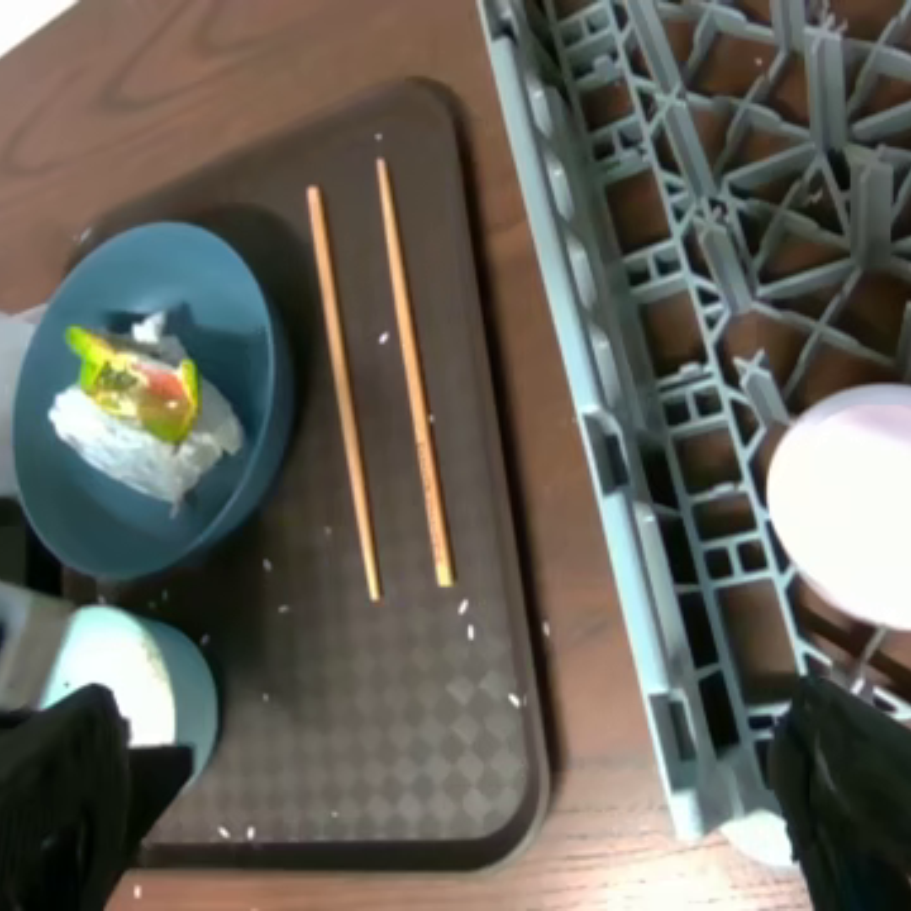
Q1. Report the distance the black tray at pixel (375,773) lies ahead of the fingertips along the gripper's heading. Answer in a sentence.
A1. For the fingertips to be even with the black tray at pixel (375,773), the arm must advance 23.0 centimetres.

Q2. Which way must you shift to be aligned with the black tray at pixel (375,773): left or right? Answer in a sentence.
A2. Relative to my fingers, the black tray at pixel (375,773) is on my left.

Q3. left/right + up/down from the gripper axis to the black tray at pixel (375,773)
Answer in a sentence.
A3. The alignment correction needed for the black tray at pixel (375,773) in the gripper's frame is 3.2 centimetres to the left and 24.1 centimetres down.

